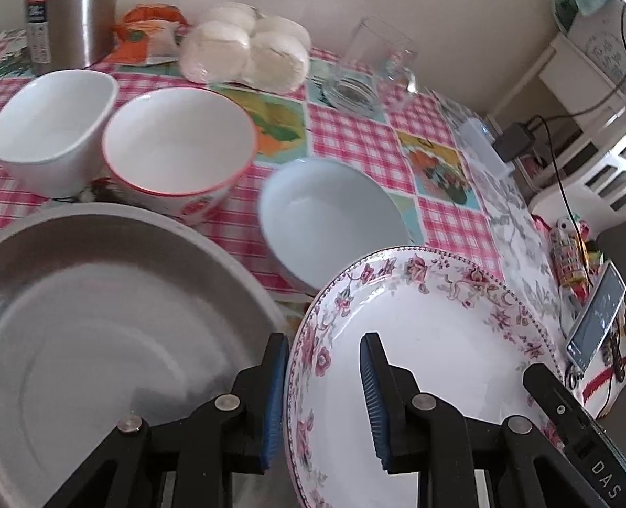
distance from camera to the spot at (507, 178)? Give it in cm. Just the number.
48.4
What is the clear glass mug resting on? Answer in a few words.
On the patterned tablecloth
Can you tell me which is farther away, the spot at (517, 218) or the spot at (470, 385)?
spot at (517, 218)
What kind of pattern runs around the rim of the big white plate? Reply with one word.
Floral
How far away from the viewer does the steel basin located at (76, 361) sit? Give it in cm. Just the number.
14.0
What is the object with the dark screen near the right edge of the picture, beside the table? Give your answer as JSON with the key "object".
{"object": "smartphone"}
